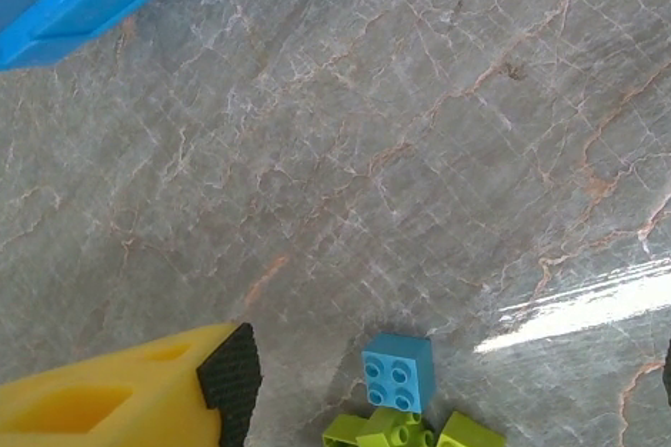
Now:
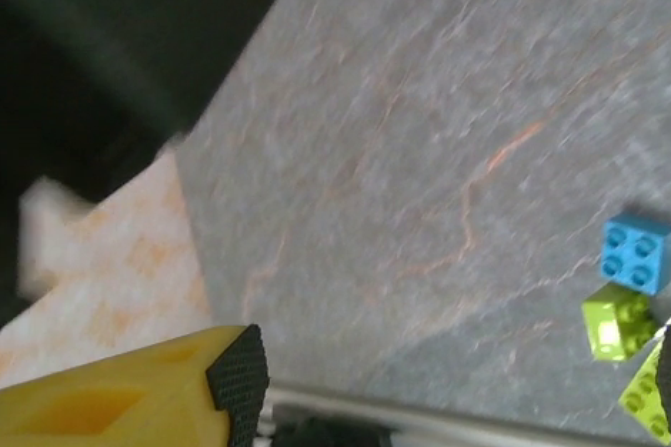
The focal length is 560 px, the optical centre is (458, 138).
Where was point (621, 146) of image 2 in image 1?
[365, 269]
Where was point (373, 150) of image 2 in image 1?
[118, 299]
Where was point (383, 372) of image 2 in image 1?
out of view
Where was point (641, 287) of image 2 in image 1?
[407, 409]
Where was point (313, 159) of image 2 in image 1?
[50, 315]
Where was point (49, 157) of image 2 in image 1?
moved
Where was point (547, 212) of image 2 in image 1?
[312, 340]
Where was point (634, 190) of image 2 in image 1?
[386, 309]
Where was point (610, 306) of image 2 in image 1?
[382, 435]
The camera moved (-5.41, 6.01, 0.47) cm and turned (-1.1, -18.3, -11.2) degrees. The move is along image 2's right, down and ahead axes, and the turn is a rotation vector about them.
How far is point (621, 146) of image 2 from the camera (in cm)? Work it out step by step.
Same point in image 1: (365, 269)
Lens distortion: small
Corrected for the turn = (365, 269) rotated by (1.1, 18.3, 11.2) degrees = (522, 254)
Shift in y = 254 - 146 = 108 px
Pixels from centre = 254 - 138 = 116 px
Depth = (focal length * move down - pixels from centre * move ahead) / shift = (560 * 6.01 - 116 * 0.47) / 108 = (3365.6 - 54.52) / 108 = 3311.08 / 108 = 30.7 cm
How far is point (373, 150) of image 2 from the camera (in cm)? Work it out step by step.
Same point in image 1: (118, 299)
Lens distortion: small
Corrected for the turn = (118, 299) rotated by (1.1, 18.3, 11.2) degrees = (310, 224)
Shift in y = 224 - 150 = 74 px
Pixels from centre = 224 - 138 = 86 px
Depth = (focal length * move down - pixels from centre * move ahead) / shift = (560 * 6.01 - 86 * 0.47) / 74 = (3365.6 - 40.42) / 74 = 3325.18 / 74 = 44.9 cm
